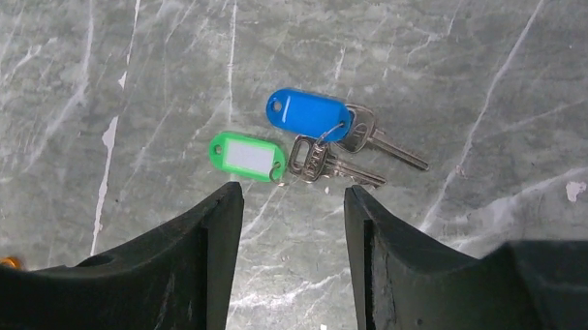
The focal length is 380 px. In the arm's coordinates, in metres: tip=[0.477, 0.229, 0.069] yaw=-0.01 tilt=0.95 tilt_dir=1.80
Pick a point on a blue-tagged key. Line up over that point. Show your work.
Blue-tagged key: at (312, 115)
Going straight down, the gripper lands at: (335, 179)
Gap right in the picture ≈ -0.011 m
Gap up in the picture ≈ 0.034 m
Picture right, in the arm's axes = (cos(yaw), sin(yaw)) = (cos(-0.01), sin(-0.01)) = (1.000, -0.010)
Picture up, in the arm's axes = (-sin(yaw), cos(yaw)) = (0.010, 1.000)
Move = gap right × picture right + gap up × picture up = -0.011 × (1.000, -0.010) + 0.034 × (0.010, 1.000) = (-0.011, 0.034) m
New position = tip + move = (0.477, 0.229) + (-0.011, 0.034) = (0.466, 0.263) m
Distance to move = √((-0.011)² + 0.034²) = 0.036 m
Lined up before the move (within 0.02 m)? 0.036 ≥ 0.02, so no
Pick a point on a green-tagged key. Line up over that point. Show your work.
Green-tagged key: at (245, 156)
Going straight down, the gripper lands at: (335, 179)
Gap right in the picture ≈ -0.052 m
Gap up in the picture ≈ 0.011 m
Picture right, in the arm's axes = (cos(yaw), sin(yaw)) = (cos(-0.01), sin(-0.01)) = (1.000, -0.010)
Picture up, in the arm's axes = (-sin(yaw), cos(yaw)) = (0.010, 1.000)
Move = gap right × picture right + gap up × picture up = -0.052 × (1.000, -0.010) + 0.011 × (0.010, 1.000) = (-0.052, 0.012) m
New position = tip + move = (0.477, 0.229) + (-0.052, 0.012) = (0.425, 0.241) m
Distance to move = √((-0.052)² + 0.012²) = 0.053 m
Lined up before the move (within 0.02 m)? 0.053 ≥ 0.02, so no
